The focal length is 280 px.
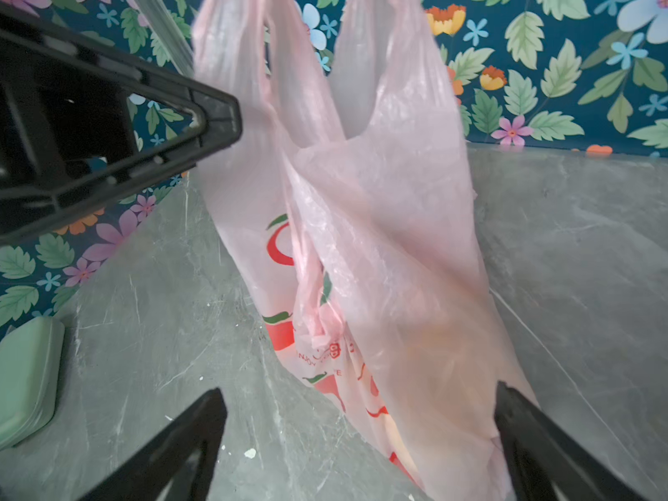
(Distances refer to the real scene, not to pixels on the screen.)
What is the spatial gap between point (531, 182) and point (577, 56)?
162mm

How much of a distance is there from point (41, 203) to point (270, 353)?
0.325m

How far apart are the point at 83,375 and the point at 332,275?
52.1 centimetres

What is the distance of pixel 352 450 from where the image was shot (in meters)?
0.298

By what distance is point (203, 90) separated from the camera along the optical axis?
107mm

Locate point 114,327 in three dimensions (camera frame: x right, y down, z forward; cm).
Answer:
(-35.5, 11.7, 49.6)

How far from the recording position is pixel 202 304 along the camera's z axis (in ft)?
1.533

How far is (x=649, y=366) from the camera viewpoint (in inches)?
9.87

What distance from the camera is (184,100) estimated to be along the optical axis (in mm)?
107

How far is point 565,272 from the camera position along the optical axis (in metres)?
0.320

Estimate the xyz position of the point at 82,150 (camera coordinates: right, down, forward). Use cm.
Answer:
(-12.6, -4.7, 15.2)

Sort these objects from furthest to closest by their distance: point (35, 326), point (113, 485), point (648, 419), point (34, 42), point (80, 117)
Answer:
point (35, 326) → point (648, 419) → point (80, 117) → point (34, 42) → point (113, 485)

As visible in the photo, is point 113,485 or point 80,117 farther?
point 80,117

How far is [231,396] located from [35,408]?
0.906ft

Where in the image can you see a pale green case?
(18, 382)

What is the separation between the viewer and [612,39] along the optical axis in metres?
0.314

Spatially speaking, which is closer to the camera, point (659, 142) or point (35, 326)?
point (659, 142)

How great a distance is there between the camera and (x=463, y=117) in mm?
479
